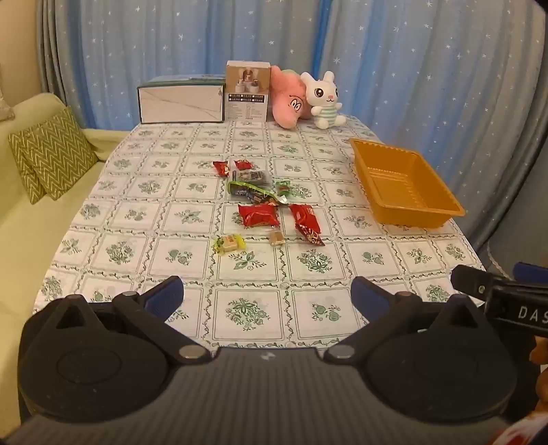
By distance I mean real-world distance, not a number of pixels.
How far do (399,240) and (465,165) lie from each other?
99.0 centimetres

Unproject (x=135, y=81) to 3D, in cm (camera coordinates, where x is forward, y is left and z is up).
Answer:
(100.4, 64.2, 65.7)

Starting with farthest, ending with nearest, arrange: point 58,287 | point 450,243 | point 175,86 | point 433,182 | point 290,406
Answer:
1. point 175,86
2. point 433,182
3. point 450,243
4. point 58,287
5. point 290,406

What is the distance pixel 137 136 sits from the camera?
642mm

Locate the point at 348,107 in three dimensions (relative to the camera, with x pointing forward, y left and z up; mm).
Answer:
(932, -325, 441)

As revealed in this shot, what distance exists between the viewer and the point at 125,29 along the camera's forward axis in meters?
0.82

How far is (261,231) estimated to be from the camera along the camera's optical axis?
415 mm

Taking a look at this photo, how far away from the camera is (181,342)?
0.06 metres

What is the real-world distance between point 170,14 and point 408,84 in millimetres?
1033

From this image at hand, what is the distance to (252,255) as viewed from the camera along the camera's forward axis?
1.236 feet

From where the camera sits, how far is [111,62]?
94.7cm

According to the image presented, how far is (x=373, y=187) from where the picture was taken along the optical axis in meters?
0.43

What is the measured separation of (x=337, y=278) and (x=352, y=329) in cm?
8.3

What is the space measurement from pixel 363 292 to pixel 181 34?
1.14 metres

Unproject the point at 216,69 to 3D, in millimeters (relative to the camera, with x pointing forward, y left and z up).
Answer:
(966, 222, 638)

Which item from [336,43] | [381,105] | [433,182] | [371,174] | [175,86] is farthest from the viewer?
[381,105]

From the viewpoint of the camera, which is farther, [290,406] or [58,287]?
[58,287]

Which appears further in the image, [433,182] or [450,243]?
[433,182]

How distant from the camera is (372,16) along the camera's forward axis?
26.59 inches

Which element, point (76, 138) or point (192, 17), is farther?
point (76, 138)

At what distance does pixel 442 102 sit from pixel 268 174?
35.79 inches

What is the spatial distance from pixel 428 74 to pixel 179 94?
3.114ft

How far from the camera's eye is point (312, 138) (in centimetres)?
70.1
